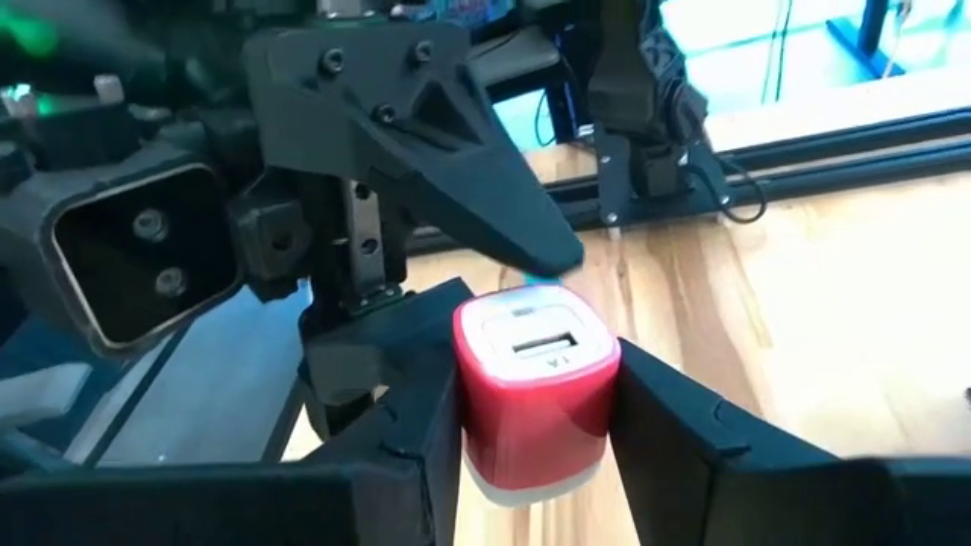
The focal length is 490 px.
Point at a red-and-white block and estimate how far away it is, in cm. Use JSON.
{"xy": [534, 372], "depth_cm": 8.8}
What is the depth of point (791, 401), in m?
0.35
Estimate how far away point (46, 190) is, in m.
0.11
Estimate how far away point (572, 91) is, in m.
0.80
